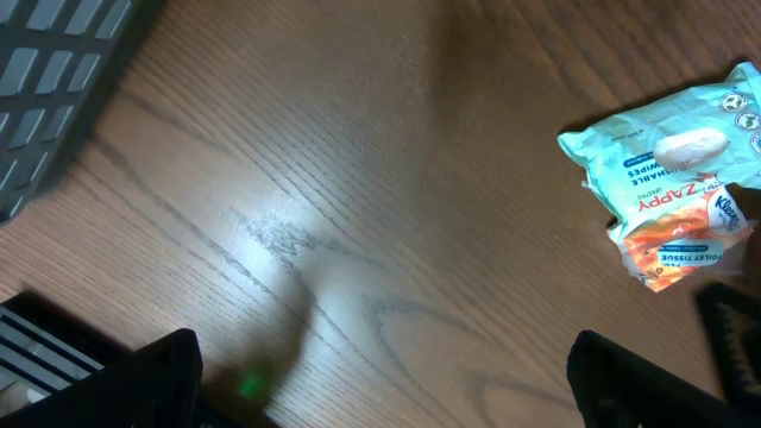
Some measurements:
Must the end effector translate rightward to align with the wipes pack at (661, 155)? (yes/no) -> Yes
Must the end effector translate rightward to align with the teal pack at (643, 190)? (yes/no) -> Yes
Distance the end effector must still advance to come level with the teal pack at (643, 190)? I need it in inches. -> About 6.1 inches along the axis.
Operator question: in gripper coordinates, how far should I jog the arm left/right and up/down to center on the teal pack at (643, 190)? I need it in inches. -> You'd move 6.5 inches to the right and 0.8 inches down.
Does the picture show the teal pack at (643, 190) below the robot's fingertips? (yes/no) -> No.
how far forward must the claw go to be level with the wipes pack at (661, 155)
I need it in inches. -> Estimated 6.4 inches.
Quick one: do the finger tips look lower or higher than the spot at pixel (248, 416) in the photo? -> The finger tips are higher in the photo.
